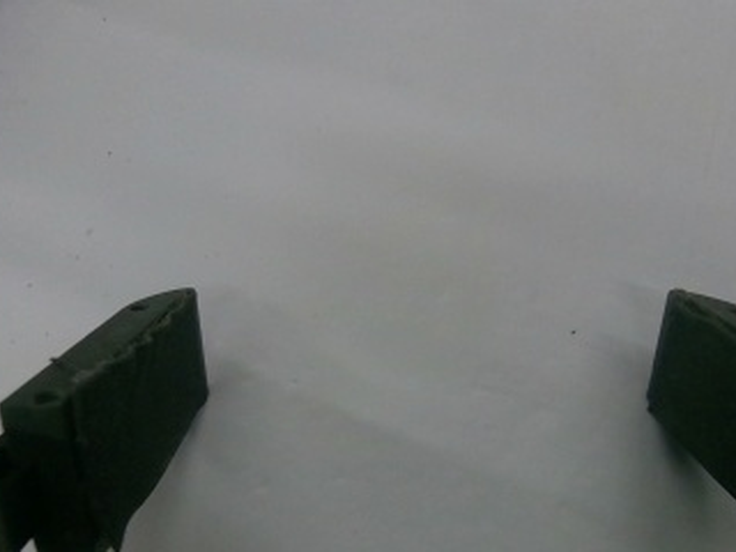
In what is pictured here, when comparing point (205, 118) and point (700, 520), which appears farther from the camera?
point (205, 118)

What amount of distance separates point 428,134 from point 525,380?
2.79 inches

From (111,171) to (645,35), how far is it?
161 mm

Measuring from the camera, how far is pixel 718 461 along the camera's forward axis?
0.256ft

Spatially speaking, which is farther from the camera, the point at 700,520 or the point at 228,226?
the point at 228,226

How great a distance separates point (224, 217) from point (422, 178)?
0.177ft

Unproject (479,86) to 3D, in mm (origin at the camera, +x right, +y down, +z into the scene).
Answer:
(32, -54, 142)

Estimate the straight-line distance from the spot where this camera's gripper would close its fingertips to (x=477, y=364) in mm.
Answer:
21

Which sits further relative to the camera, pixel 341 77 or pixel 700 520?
pixel 341 77

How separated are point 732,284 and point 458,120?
0.265 ft

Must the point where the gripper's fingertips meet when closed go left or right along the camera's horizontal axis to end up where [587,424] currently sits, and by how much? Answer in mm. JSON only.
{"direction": "right", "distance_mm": 38}

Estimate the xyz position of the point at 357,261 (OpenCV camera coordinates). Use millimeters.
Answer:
(-3, -4, 126)

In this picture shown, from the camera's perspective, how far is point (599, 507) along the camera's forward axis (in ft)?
0.346

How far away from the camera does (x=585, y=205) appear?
0.422 feet

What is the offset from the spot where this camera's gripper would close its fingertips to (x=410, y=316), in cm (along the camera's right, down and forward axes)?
(-0.1, 0.3, 0.9)

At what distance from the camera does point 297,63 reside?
0.150 metres

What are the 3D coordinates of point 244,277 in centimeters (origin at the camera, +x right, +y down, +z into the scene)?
(-3.1, 0.0, 12.6)

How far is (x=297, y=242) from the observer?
0.422ft

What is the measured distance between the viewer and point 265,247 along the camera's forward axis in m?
0.129

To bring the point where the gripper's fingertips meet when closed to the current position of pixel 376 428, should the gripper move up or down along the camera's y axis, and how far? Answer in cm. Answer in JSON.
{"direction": "down", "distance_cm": 2.8}

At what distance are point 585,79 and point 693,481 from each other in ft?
0.349

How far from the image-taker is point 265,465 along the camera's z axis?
11.3 centimetres

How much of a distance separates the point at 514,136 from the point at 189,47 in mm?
102

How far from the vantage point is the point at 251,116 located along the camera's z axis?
14.5cm

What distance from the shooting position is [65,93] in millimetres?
152
